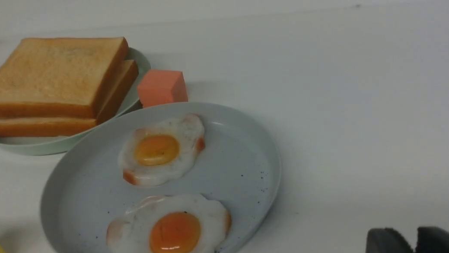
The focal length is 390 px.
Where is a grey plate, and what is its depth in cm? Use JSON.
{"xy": [249, 173], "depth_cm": 32.7}
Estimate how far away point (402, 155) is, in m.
0.333
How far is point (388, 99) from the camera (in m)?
0.391
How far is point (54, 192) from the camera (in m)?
0.314
